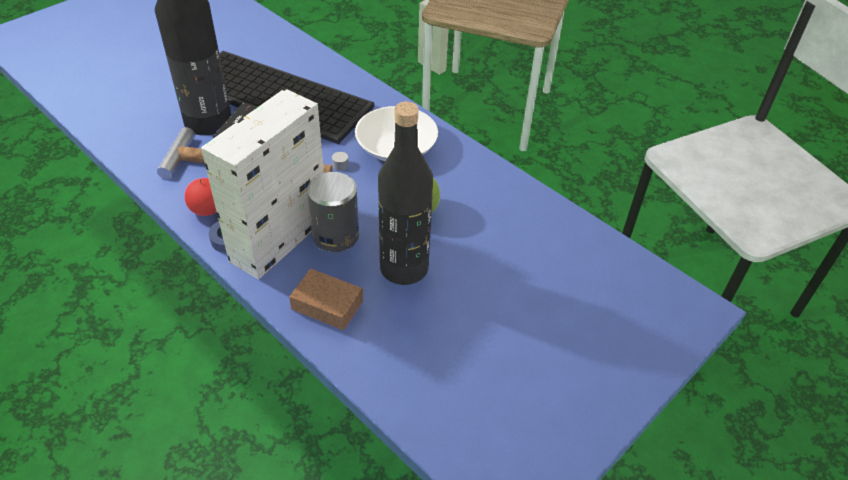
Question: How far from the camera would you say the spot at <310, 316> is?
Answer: Roughly 1082 mm.

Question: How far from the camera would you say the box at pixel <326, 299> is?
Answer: Roughly 1068 mm.

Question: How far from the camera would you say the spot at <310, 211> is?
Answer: Roughly 1131 mm.

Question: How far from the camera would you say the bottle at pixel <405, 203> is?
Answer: Roughly 1006 mm.

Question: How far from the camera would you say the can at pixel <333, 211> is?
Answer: Roughly 1101 mm.

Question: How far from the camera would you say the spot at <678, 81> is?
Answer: Roughly 3042 mm.

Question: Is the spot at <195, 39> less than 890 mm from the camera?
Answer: no

